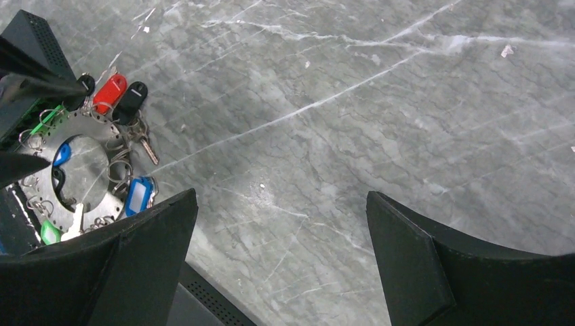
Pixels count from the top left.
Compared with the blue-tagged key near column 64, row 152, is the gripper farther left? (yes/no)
No.
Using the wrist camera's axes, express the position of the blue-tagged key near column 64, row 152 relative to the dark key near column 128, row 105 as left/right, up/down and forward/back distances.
Left 9.3 centimeters, then down 4.7 centimeters, then forward 3.5 centimeters.
